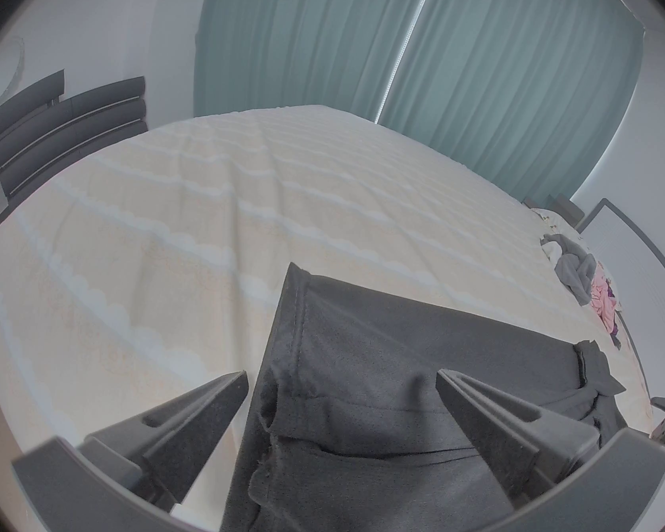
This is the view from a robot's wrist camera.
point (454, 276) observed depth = 210 mm.
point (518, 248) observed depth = 361 mm.
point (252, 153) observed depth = 290 mm.
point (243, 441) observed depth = 73 mm.
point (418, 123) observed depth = 1169 mm.
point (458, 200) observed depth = 421 mm.
